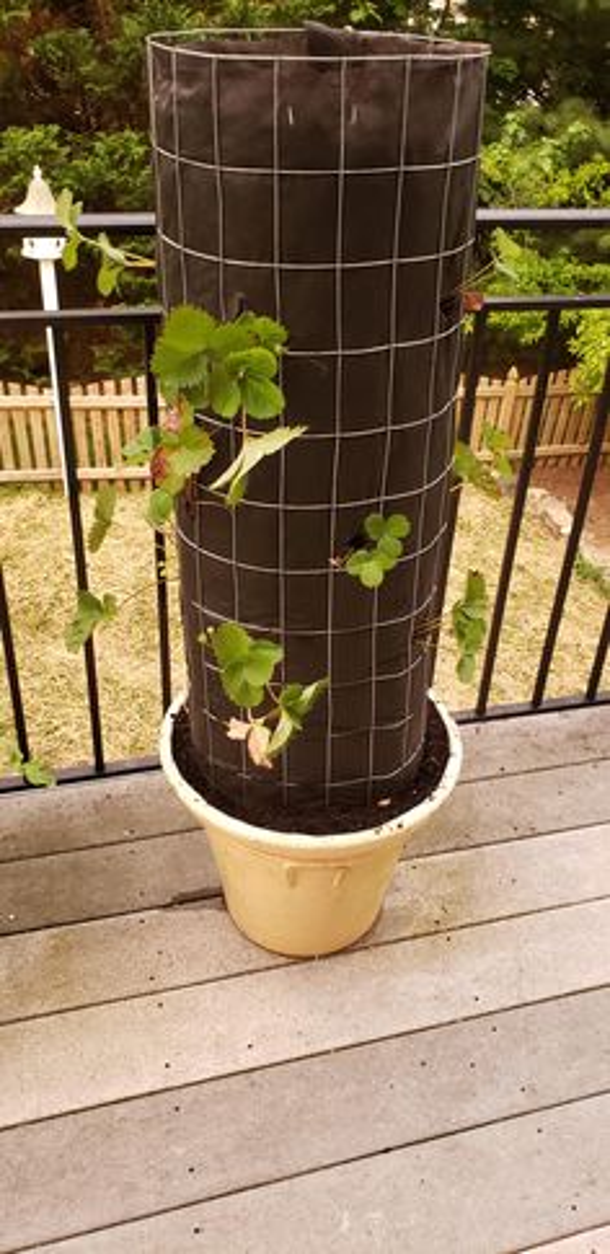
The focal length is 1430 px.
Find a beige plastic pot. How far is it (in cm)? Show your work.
Location: (306, 864)
Endpoints: (218, 864), (396, 862)
Apparent span = sqrt((396 - 218)^2 + (864 - 862)^2) = 178 px
Physical span ≈ 25.3 cm
Distance from the camera = focal length * physical span / apparent span = 1430 * 25.3 / 178 = 203.3 cm
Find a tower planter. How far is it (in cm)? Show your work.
Location: (368, 391)
Endpoints: (314, 950), (321, 34)
Apparent span = sqrt((321 - 314)^2 + (950 - 34)^2) = 916 px
Physical span ≈ 107.4 cm
Distance from the camera = focal length * physical span / apparent span = 1430 * 107.4 / 916 = 167.7 cm
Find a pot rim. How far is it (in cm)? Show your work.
Location: (308, 839)
Endpoints: (174, 789), (445, 800)
Apparent span = sqrt((445 - 174)^2 + (800 - 789)^2) = 271 px
Physical span ≈ 37.1 cm
Distance from the camera = focal length * physical span / apparent span = 1430 * 37.1 / 271 = 195.8 cm
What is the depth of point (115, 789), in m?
2.41
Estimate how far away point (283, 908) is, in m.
2.06
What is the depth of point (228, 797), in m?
2.00
